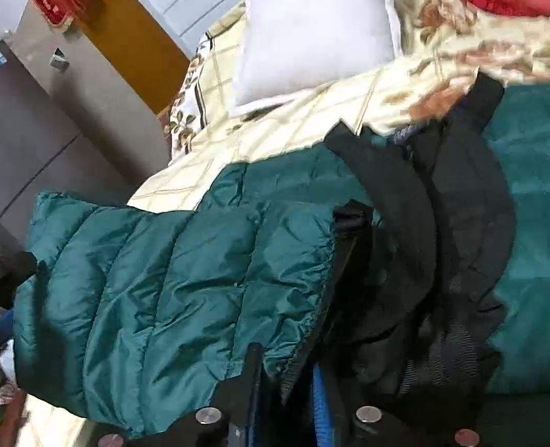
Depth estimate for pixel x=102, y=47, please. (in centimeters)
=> 109.3
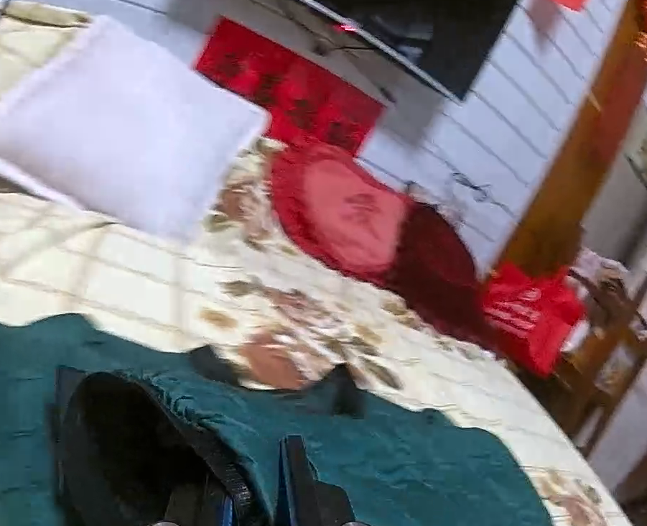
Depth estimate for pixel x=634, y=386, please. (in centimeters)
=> 131.0
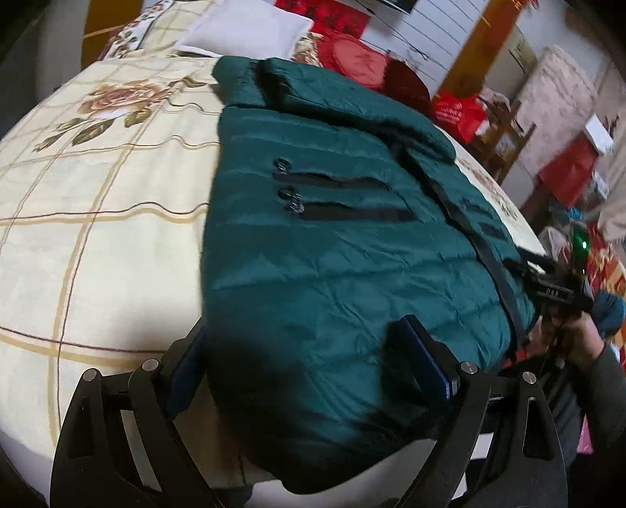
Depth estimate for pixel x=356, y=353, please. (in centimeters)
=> 10.4
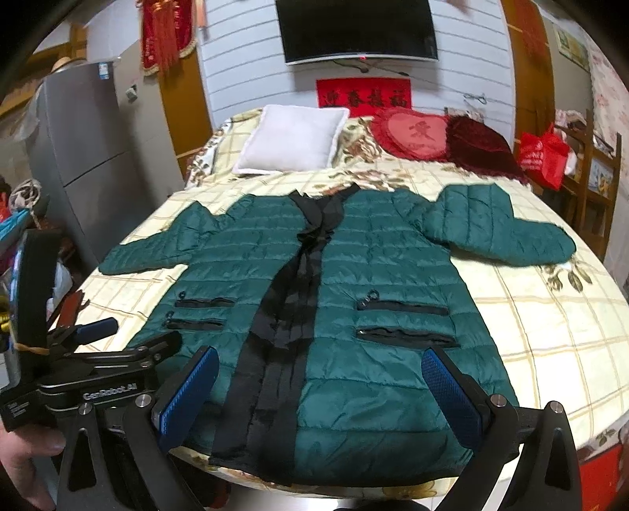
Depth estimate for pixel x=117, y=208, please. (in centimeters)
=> 102.1
